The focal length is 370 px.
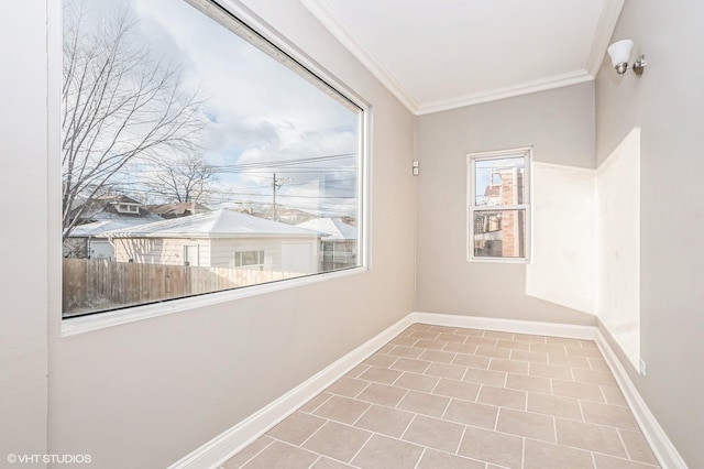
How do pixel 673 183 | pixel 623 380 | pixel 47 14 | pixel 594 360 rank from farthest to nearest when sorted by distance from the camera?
pixel 594 360
pixel 623 380
pixel 673 183
pixel 47 14

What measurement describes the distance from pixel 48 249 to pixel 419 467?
1836 mm

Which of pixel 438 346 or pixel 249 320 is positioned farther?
pixel 438 346

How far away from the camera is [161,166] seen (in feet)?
5.74

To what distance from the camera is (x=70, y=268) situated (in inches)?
54.2

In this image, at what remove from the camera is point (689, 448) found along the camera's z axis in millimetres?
1597

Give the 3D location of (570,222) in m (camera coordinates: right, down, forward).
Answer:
(2.34, -0.12, 4.02)

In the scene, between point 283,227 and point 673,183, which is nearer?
point 673,183

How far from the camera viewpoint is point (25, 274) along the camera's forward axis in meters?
1.16

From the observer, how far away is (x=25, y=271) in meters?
1.16

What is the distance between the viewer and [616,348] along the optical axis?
2971 millimetres

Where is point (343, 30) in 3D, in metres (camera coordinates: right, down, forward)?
(-0.07, -1.61, 2.96)

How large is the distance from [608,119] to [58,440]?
4.10 metres

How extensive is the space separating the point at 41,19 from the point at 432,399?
9.08 feet

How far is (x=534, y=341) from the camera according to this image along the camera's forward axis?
3.90m

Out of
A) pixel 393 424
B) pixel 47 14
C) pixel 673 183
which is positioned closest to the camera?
pixel 47 14

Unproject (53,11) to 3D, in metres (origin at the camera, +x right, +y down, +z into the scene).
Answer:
(-1.00, -0.75, 1.26)

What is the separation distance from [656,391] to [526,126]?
9.90ft

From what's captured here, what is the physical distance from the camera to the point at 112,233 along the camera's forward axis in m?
1.55

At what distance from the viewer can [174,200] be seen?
5.99 ft

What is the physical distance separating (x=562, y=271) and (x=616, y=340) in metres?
1.18

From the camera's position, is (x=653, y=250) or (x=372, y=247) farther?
(x=372, y=247)

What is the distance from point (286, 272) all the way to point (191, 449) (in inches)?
45.2
